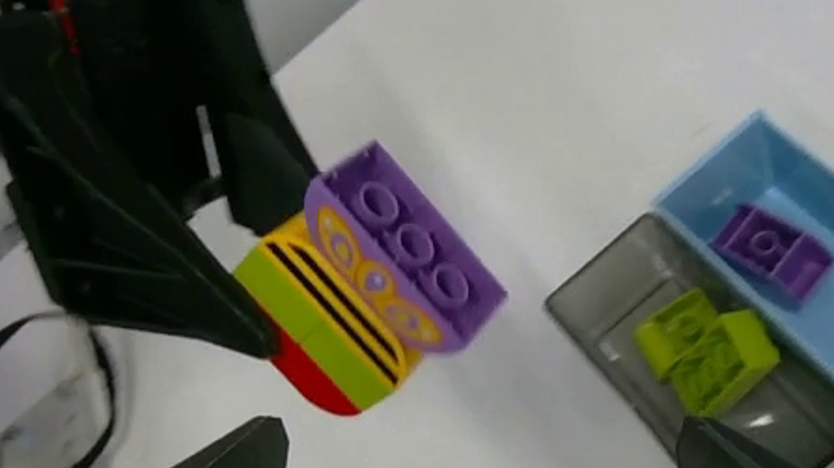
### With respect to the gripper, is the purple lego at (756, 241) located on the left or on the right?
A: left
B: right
B

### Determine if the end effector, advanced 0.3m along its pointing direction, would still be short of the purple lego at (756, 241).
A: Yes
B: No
B

